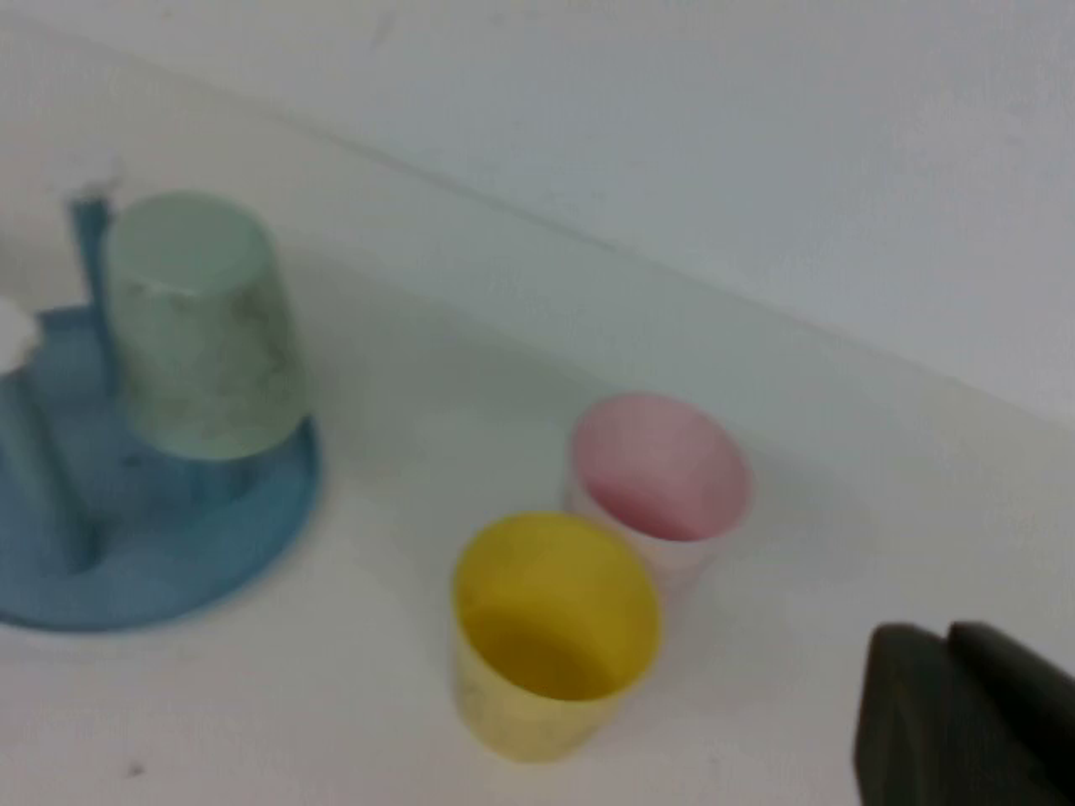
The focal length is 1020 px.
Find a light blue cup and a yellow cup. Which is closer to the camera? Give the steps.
Light blue cup: pixel (204, 331), depth: about 35.3 cm
Yellow cup: pixel (558, 612), depth: about 41.6 cm
Comparison: 35.3 < 41.6
Closer: light blue cup
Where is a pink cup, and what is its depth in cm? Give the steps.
Location: (659, 474)
Opposite edges: (583, 415), (721, 535)
Size in the image = sqrt((721 - 583)^2 + (535 - 415)^2) = 183 px
Actual size: about 7.6 cm
Distance from the camera = focal length * actual size / size in the image = 1020 * 7.6 / 183 = 42.4 cm
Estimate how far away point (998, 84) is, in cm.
50.1
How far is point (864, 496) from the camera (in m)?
0.535
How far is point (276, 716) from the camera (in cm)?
40.1
